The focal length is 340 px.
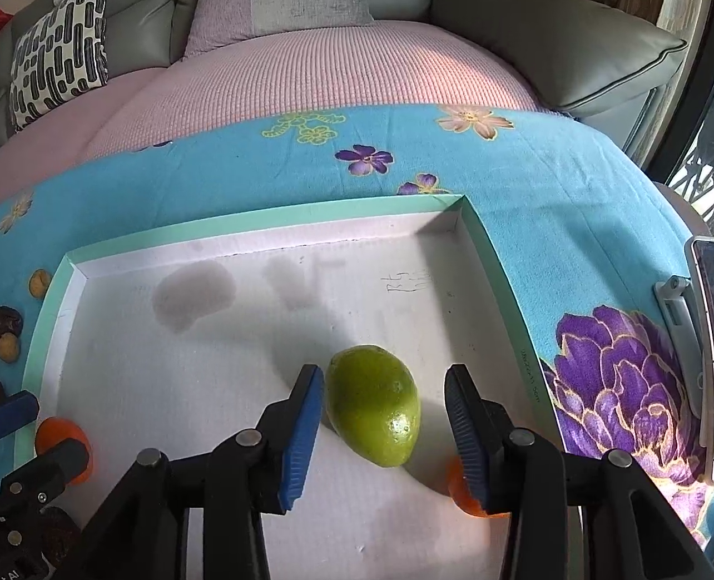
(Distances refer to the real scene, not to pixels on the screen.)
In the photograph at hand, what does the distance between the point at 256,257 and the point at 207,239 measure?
0.112 feet

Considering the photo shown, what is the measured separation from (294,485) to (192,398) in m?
0.113

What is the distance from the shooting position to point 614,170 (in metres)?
0.254

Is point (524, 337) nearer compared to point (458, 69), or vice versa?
point (524, 337)

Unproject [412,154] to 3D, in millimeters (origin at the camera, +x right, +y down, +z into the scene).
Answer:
(45, -113, 267)

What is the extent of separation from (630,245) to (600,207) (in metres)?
0.043

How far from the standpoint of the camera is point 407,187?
0.242 metres

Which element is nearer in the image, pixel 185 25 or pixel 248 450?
pixel 248 450

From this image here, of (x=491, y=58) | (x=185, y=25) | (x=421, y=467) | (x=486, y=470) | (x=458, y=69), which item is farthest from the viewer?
(x=185, y=25)

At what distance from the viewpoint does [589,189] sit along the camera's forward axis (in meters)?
0.237

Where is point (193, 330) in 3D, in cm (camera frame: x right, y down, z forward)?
(-9.5, 2.3, 18.0)

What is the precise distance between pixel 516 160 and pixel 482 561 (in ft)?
0.963

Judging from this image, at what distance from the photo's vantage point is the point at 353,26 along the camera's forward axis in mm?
528

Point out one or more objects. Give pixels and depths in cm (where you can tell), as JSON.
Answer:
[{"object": "small orange fruit", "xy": [466, 494]}, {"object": "green fruit", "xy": [373, 405], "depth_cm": 12.2}, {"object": "stand", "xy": [680, 331]}]

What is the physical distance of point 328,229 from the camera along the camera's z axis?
0.204 m

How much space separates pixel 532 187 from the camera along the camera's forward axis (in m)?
0.239

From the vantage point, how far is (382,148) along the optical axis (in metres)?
0.272

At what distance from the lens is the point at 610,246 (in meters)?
0.200
